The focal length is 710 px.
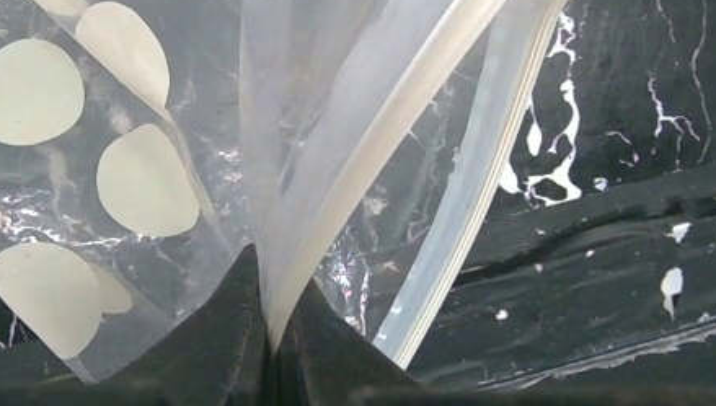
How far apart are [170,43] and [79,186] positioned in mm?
71

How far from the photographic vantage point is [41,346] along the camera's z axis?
1.038 feet

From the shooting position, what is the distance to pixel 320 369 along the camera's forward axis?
83 millimetres

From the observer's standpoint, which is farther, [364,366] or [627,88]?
[627,88]

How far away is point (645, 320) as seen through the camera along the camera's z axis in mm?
384

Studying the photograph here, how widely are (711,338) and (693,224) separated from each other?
71mm

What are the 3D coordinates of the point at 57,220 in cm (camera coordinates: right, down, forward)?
(-12.6, 0.8, 28.5)

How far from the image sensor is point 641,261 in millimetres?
370

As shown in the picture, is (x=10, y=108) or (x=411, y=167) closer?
(x=10, y=108)

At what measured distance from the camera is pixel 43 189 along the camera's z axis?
280 millimetres

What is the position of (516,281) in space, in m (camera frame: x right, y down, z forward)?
(0.077, 0.038, 0.360)

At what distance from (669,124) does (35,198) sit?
0.286 m

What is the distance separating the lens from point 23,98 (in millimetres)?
266

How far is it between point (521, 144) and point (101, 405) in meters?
0.311

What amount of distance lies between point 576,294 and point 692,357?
0.082 meters

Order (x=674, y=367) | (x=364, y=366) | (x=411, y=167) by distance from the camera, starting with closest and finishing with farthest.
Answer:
(x=364, y=366) → (x=411, y=167) → (x=674, y=367)

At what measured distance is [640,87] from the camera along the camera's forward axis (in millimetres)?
331

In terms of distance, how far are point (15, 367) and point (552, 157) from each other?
269mm

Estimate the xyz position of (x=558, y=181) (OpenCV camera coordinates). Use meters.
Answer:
(0.093, -0.010, 0.341)

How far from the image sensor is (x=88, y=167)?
28.1cm

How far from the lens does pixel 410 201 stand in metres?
0.314

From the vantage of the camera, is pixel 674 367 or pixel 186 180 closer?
pixel 186 180

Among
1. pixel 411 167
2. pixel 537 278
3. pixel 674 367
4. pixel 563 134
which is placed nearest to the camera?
pixel 411 167
